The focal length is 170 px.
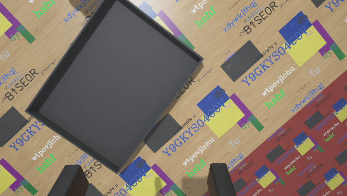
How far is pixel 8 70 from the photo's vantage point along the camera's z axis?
0.268m

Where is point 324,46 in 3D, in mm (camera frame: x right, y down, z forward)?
(248, -85, 286)

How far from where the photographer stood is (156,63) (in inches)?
10.78

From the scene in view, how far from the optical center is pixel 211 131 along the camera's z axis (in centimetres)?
28.8

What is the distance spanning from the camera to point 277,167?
3.356 feet

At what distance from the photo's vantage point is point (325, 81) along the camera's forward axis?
0.290 m

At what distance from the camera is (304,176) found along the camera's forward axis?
3.393 ft

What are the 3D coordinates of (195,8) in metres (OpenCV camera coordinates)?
(0.035, -0.143, 0.273)

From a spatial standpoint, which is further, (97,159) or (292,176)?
(292,176)

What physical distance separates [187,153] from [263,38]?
226 mm

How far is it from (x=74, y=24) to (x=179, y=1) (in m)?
0.169

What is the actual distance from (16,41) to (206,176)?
1.247 feet

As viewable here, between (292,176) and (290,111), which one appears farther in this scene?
(292,176)

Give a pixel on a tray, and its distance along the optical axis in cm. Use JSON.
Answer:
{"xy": [114, 82], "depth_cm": 27.3}

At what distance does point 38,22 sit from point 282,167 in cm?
126.7

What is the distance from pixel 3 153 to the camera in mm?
277

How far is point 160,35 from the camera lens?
271 mm

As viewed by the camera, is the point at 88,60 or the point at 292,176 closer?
the point at 88,60
